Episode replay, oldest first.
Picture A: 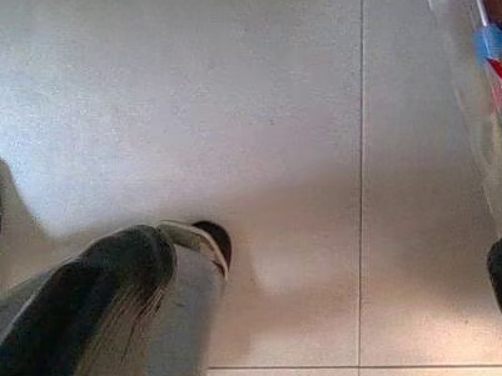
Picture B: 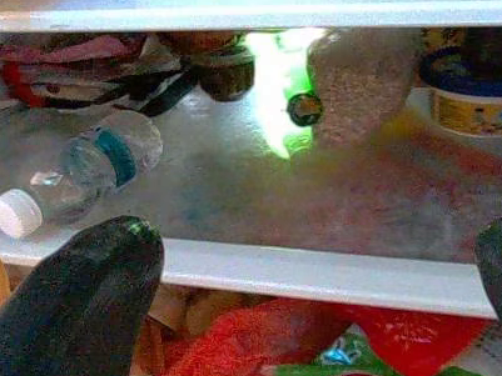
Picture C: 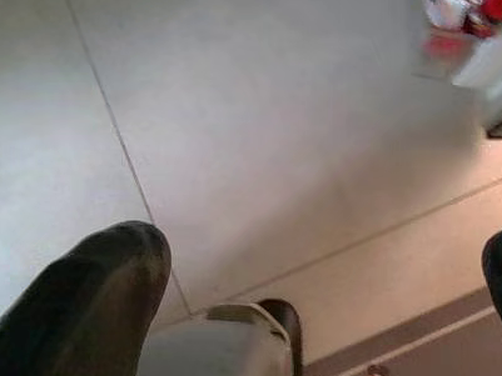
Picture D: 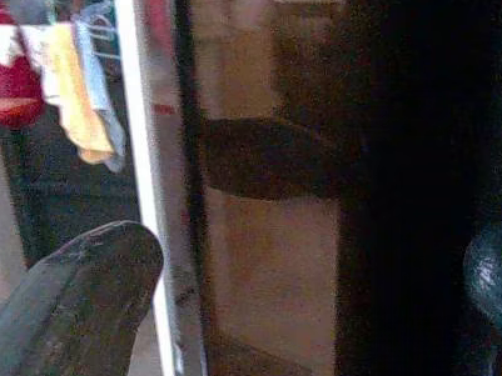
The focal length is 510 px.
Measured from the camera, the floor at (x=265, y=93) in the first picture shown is 25 inches away.
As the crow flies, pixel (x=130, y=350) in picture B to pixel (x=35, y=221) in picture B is 11 inches.
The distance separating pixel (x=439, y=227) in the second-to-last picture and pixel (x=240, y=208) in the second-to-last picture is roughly 10 inches.
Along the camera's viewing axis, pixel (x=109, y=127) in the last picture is 41 inches out.
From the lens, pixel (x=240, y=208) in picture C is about 27 inches away.
